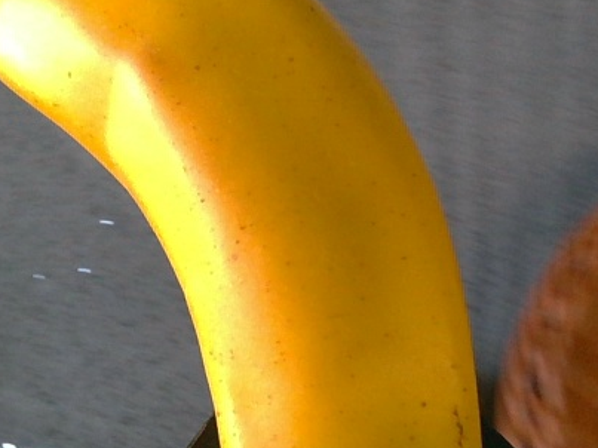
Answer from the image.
Estimate the distance from the camera to pixel x=463, y=438.
(A) 0.07 metres
(B) 0.04 metres
(A)

Calculate the distance from pixel x=106, y=393 to pixel x=563, y=146.
(A) 0.75 metres
(B) 0.27 metres
(C) 0.38 metres
(D) 0.53 metres
(B)

Relative to pixel x=226, y=349, how far back does pixel x=106, y=393 sit?
(A) 0.43 metres
(B) 0.23 metres
(C) 0.12 metres
(B)

Pixel x=103, y=134 and pixel x=30, y=143: which of them is farther from the lens?
(A) pixel x=30, y=143
(B) pixel x=103, y=134
(A)

Does the gap between the lens and pixel x=563, y=146 exceed 0.17 metres?
(A) No
(B) Yes
(B)

How far is pixel x=30, y=143 to pixel x=226, y=349?
(A) 0.67 metres
(B) 0.38 metres
(C) 0.22 metres
(B)

